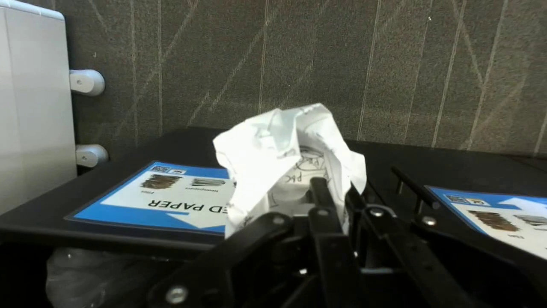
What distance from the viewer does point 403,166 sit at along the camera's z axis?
2.131ft

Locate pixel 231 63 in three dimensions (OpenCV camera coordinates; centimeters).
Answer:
(-11.5, -24.7, 86.0)

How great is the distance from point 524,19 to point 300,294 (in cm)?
102.3

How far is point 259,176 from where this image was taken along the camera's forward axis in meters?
0.156

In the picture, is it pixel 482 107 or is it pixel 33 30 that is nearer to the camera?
pixel 33 30

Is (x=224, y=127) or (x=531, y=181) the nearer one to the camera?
(x=531, y=181)

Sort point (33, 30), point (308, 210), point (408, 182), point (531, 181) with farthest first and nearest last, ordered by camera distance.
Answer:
point (33, 30)
point (531, 181)
point (408, 182)
point (308, 210)

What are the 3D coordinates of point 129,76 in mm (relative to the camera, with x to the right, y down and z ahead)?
(-407, -217, 888)

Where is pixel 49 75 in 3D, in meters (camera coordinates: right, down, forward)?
(-0.577, -0.203, 0.812)

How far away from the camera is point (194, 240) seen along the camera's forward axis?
32.2 cm

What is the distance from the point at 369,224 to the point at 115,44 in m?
0.931

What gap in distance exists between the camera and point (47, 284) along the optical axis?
0.355 meters

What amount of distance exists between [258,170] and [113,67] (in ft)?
2.907

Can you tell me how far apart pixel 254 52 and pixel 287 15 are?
127mm

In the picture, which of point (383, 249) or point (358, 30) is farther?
point (358, 30)

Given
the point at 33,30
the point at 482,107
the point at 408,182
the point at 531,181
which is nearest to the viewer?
the point at 408,182

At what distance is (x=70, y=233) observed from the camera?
32.0cm

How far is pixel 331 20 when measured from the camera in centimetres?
81.4

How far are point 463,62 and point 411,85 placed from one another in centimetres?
13.9

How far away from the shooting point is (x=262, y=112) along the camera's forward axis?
0.892m

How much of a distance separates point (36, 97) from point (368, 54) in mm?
851

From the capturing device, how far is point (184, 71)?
2.867ft

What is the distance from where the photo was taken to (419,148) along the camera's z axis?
85.3 centimetres
